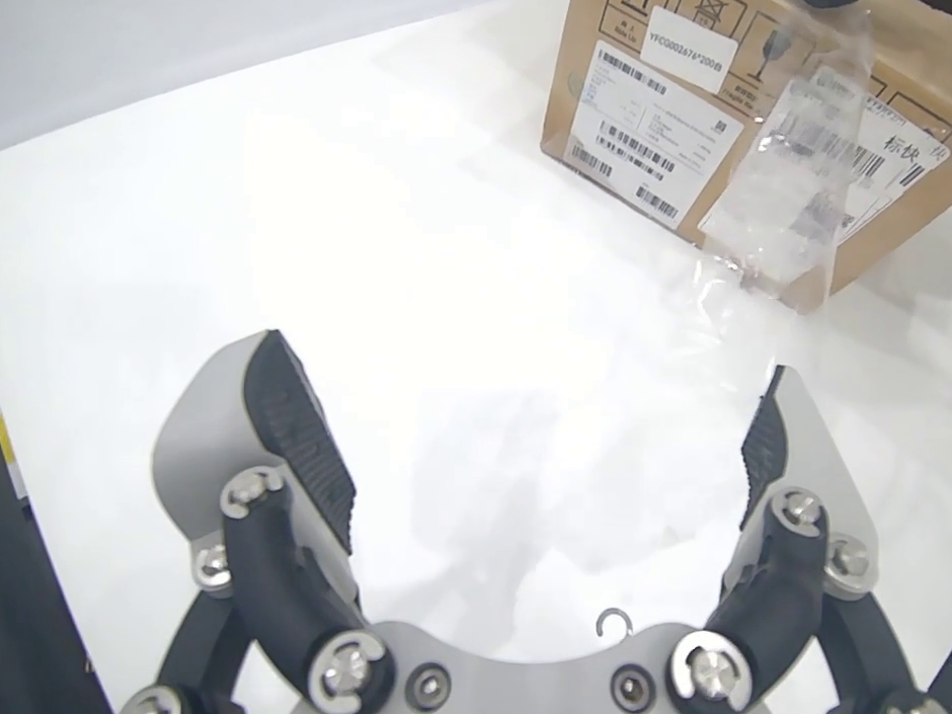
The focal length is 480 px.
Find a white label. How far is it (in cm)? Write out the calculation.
Location: (684, 48)
Edges: (646, 32), (729, 69)
Apparent span = √((729 − 646)² + (69 − 32)²) = 91 px
True span ≈ 5.0 cm
Distance = focal length × true span / apparent span = 480 × 5.0 / 91 = 26.4 cm
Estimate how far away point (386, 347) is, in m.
0.287
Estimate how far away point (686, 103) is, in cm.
28.1
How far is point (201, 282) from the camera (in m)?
0.284
